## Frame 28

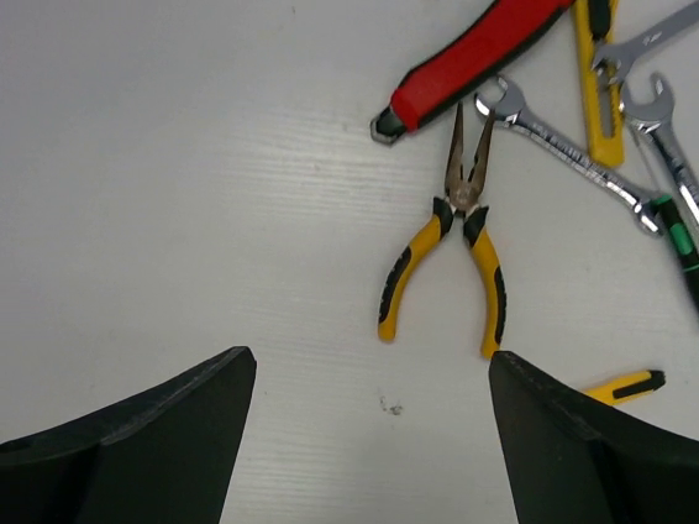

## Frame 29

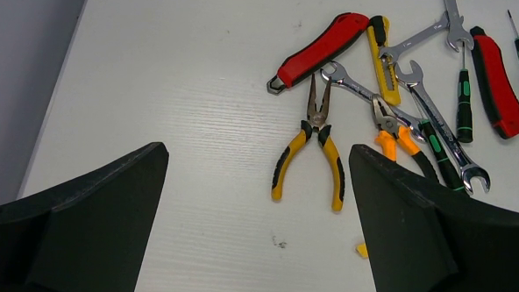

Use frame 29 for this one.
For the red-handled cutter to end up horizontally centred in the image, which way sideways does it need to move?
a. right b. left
b
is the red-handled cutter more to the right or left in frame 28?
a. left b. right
b
